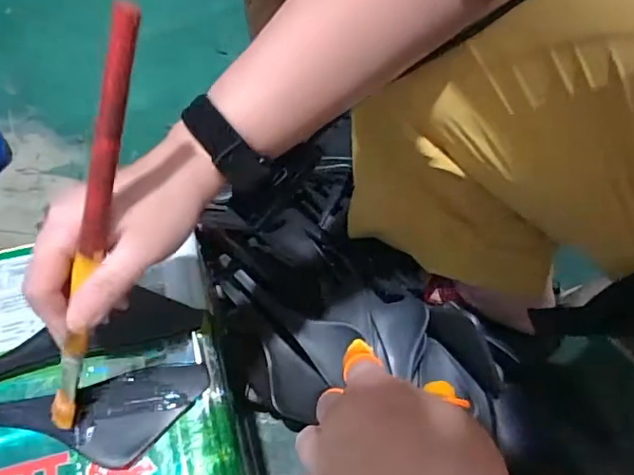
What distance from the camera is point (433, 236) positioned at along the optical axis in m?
0.523

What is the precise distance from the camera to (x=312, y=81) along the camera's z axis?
1.013ft

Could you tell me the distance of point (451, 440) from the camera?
0.201 meters

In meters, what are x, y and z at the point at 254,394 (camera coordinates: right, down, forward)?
(-0.068, 0.171, 0.569)

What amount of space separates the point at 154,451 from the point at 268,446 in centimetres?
25.1

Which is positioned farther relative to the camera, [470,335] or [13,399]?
[470,335]

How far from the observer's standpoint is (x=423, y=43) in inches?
12.54

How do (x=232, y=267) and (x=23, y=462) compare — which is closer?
(x=23, y=462)

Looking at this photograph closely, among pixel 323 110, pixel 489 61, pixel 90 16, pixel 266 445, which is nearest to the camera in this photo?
pixel 323 110

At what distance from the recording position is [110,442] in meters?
0.365

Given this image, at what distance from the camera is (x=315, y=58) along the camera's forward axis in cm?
30.3

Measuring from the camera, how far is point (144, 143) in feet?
2.667

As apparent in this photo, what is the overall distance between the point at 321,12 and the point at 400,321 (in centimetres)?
38.3

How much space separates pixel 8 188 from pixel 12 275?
0.360m

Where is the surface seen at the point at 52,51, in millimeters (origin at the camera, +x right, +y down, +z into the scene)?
(-469, -329, 926)

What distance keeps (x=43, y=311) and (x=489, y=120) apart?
0.309 meters

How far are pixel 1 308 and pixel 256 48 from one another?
0.291m

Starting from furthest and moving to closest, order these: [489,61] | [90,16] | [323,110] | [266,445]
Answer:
[90,16] → [266,445] → [489,61] → [323,110]

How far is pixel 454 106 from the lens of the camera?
36.9 cm

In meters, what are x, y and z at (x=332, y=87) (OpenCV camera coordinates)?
(0.009, -0.088, 0.315)

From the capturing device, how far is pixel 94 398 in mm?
373

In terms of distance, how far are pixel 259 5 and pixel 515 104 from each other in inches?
16.72

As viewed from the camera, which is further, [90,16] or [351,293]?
[90,16]
